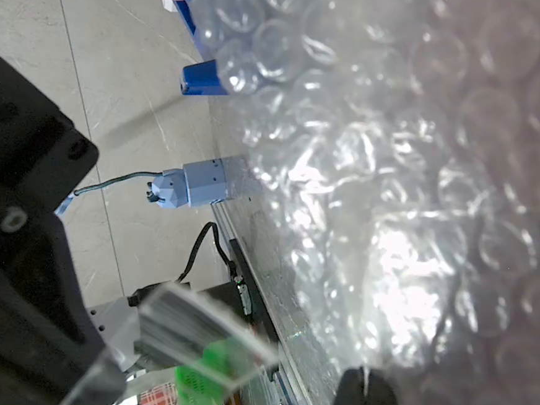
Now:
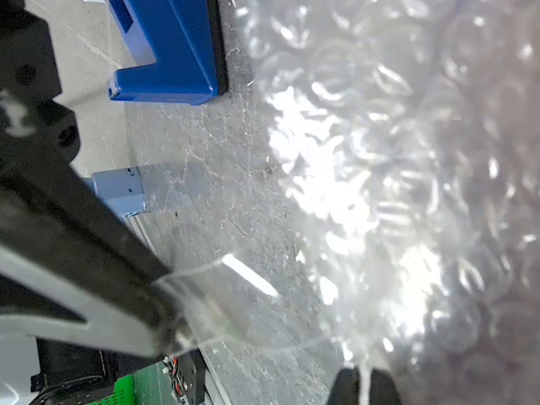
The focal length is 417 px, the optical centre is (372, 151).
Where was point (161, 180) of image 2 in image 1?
[238, 169]
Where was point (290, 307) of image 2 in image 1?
hidden
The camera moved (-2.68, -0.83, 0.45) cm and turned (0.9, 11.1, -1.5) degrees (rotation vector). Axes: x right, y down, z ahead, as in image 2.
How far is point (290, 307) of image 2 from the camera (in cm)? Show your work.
Same point in image 1: hidden, so can't triangulate
Depth by eye ≈ 26.6 cm
